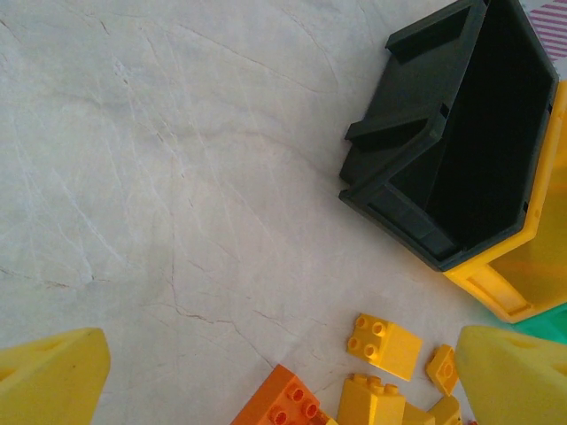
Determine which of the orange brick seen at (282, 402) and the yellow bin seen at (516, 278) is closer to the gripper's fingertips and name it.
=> orange brick
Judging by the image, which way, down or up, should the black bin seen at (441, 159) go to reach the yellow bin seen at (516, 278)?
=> down
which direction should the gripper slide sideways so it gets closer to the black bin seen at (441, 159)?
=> right
